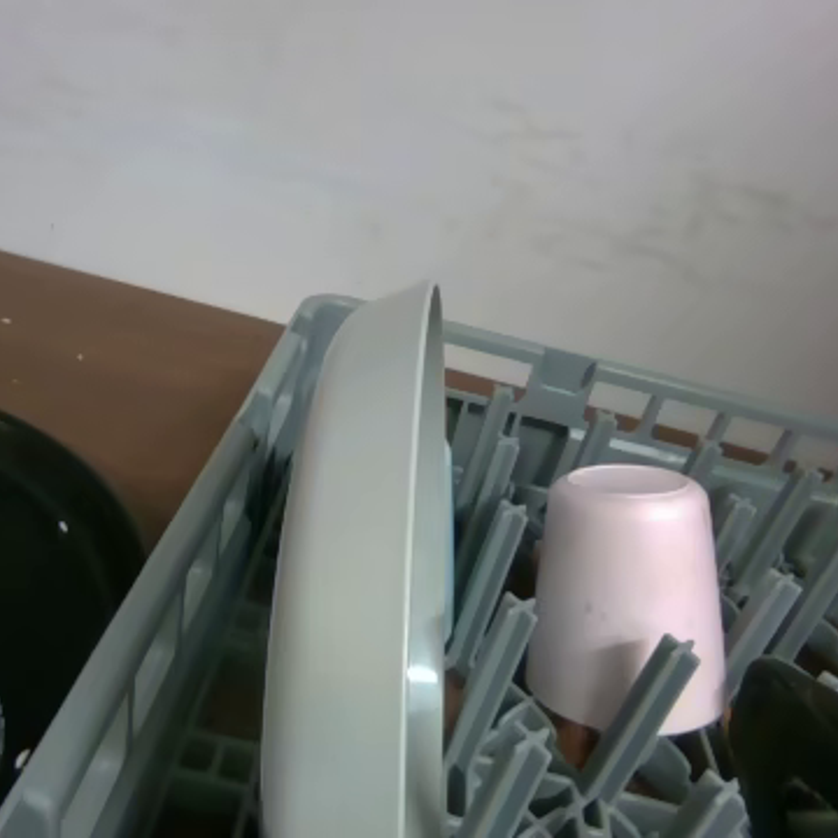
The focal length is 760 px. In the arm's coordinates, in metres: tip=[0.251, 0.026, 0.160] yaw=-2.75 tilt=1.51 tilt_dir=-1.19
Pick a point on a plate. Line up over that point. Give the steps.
Plate: at (373, 559)
Where the gripper would land: (346, 713)
Offset right in the image ~ 0.001 m
Offset up in the image ~ 0.016 m
Image right, in the arm's axes = (cos(yaw), sin(yaw)) = (cos(-2.75), sin(-2.75)) = (-0.924, -0.382)
Image up, in the arm's axes = (-sin(yaw), cos(yaw)) = (0.382, -0.924)
Move = offset right * image right + offset up * image up = 0.001 * (-0.924, -0.382) + 0.016 * (0.382, -0.924) = (0.005, -0.015) m
Target = tip + move = (0.251, 0.026) + (0.005, -0.015) = (0.256, 0.011) m
Length of the move = sqrt(0.005**2 + (-0.015)**2) = 0.016 m
Lined up before the move (within 0.02 m)? 0.016 < 0.02, so yes
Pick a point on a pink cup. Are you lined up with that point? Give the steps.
Pink cup: at (622, 592)
Where the gripper would land: (346, 713)
Offset right in the image ~ 0.113 m
Offset up in the image ~ 0.140 m
Image right, in the arm's axes = (cos(yaw), sin(yaw)) = (cos(-2.75), sin(-2.75)) = (-0.924, -0.382)
Image up, in the arm's axes = (-sin(yaw), cos(yaw)) = (0.382, -0.924)
Move = offset right * image right + offset up * image up = 0.113 * (-0.924, -0.382) + 0.140 * (0.382, -0.924) = (-0.051, -0.173) m
Target = tip + move = (0.251, 0.026) + (-0.051, -0.173) = (0.200, -0.147) m
Length of the move = sqrt((-0.051)**2 + (-0.173)**2) = 0.180 m
Lined up (within 0.02 m)? 0.180 >= 0.02, so no
